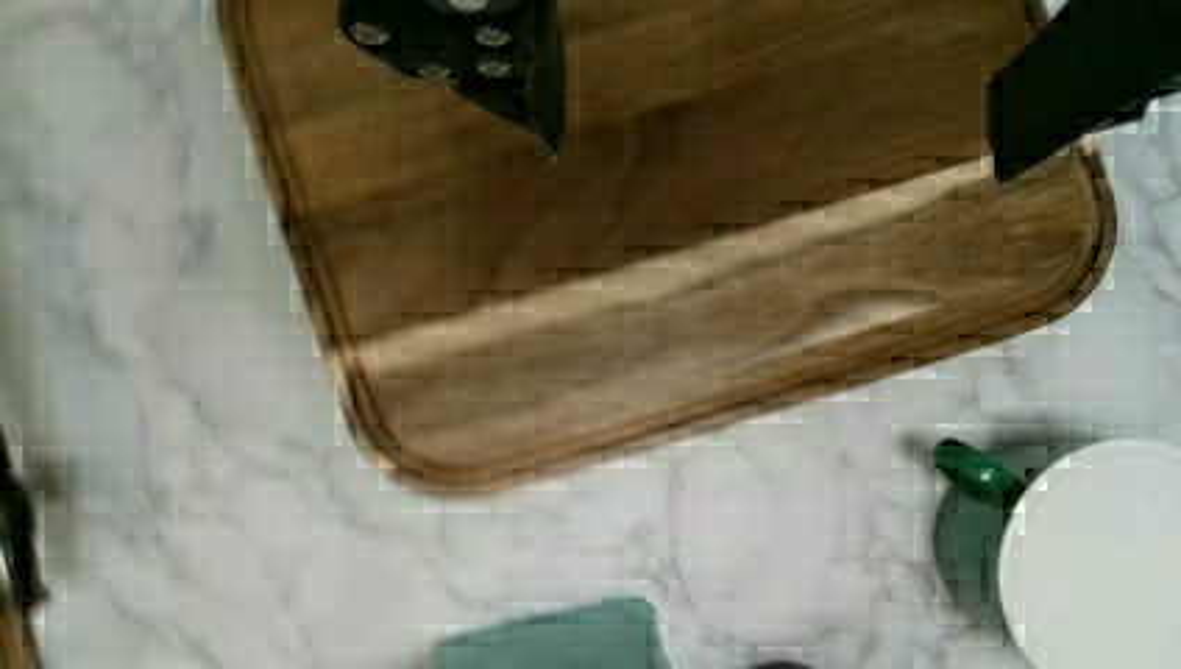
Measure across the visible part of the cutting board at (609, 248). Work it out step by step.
Physical span ≈ 40.7 cm
Endpoints: (291, 248), (1112, 248)
Span in pixels = 1112 - 291 = 821 px
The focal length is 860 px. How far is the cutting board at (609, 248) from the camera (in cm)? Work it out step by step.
Distance = focal length * physical span / span in pixels = 860 * 40.7 / 821 = 42.6 cm
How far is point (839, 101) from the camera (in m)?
0.428
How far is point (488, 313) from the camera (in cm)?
41.3
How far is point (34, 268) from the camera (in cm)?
42.3
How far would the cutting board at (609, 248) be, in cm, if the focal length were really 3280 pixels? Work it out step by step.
Distance = focal length * physical span / span in pixels = 3280 * 40.7 / 821 = 162.6 cm
